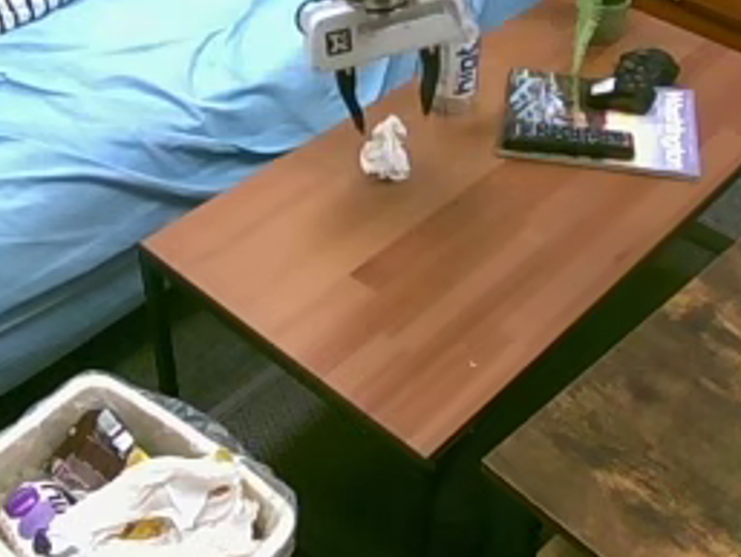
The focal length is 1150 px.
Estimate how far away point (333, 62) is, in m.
1.358
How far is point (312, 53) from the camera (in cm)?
134.5
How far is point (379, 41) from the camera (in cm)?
136.6
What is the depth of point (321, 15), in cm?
133.1
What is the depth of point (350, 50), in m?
1.359
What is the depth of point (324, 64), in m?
1.355
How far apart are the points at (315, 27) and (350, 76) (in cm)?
8.4
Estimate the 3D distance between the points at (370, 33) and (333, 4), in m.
0.057
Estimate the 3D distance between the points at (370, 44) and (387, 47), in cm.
2.3
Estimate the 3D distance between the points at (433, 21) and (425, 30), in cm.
1.5
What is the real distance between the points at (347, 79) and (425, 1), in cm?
13.3
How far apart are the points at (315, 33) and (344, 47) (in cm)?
4.2
